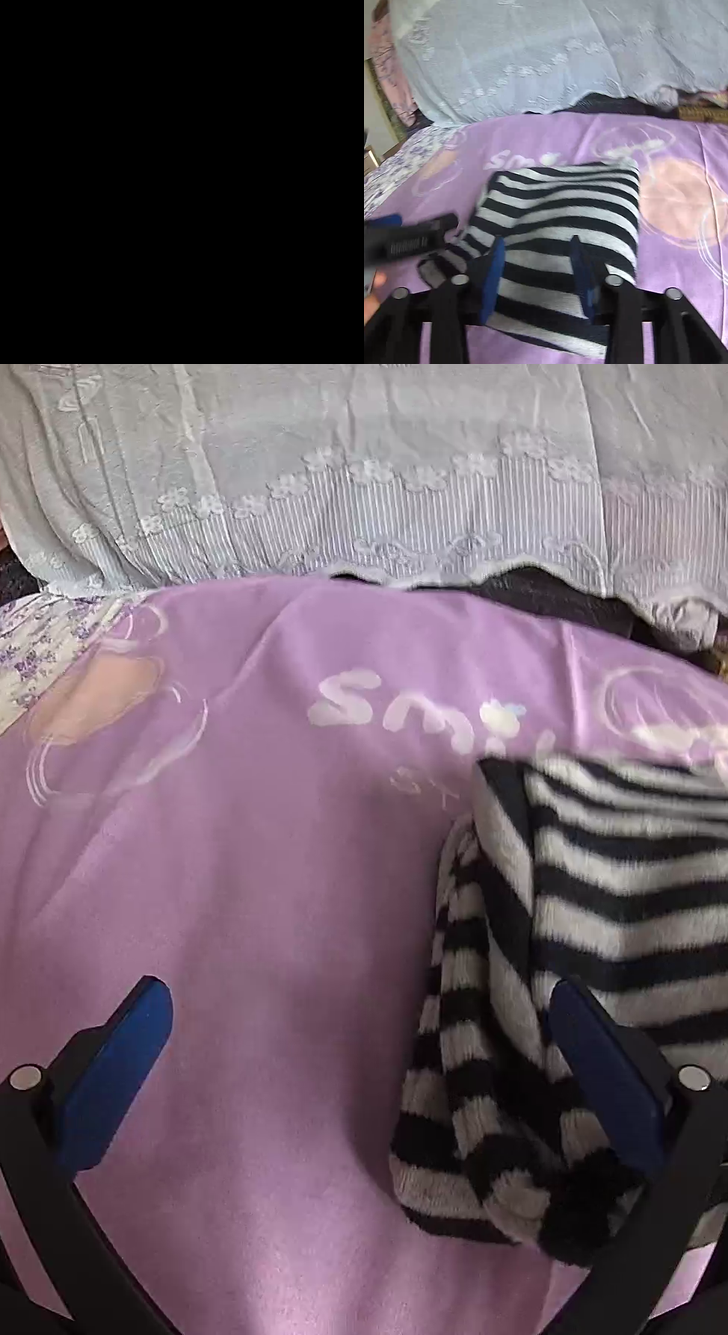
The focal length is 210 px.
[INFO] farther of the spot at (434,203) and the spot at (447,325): the spot at (434,203)
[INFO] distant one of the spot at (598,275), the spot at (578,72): the spot at (578,72)
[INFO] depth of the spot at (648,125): 38.4 cm
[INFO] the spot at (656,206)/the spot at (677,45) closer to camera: the spot at (656,206)
